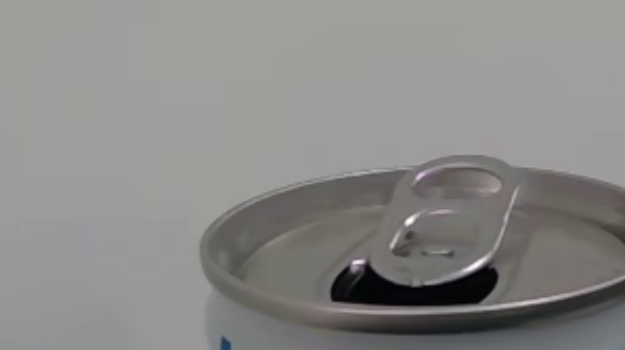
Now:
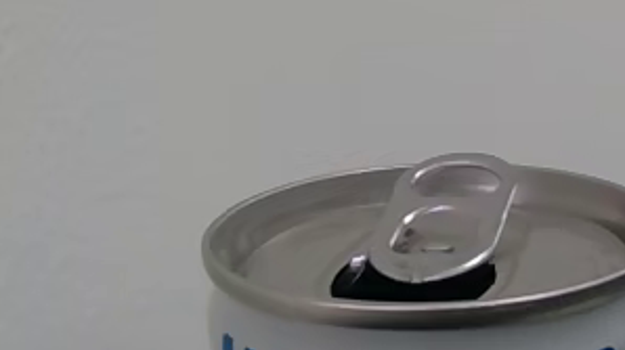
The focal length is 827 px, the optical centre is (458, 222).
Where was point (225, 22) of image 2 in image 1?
[215, 16]
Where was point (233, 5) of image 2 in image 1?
out of view
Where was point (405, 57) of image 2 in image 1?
[389, 46]
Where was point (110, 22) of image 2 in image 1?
[103, 20]
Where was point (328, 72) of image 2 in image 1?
[314, 63]
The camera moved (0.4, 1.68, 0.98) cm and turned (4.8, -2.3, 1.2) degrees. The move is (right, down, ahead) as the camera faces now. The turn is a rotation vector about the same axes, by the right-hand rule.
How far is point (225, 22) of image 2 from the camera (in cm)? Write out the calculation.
In image 1: (215, 16)
Lens distortion: small
With the camera's turn undone = (215, 16) rotated by (-4.8, 2.3, -1.2) degrees = (251, 95)
Disparity in y = 95 - 22 = 73 px
Pixels from centre = 95 - 222 = -127 px
Depth = (focal length * move down - pixels from centre * move ahead) / disparity = (827 * 1.68 - (-127) * 0.98) / 73 = (1389.36 - (-124.46)) / 73 = 1513.82 / 73 = 20.7 cm
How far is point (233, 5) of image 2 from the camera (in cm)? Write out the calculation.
In image 1: out of view, so can't triangulate
Depth ≈ 20.6 cm
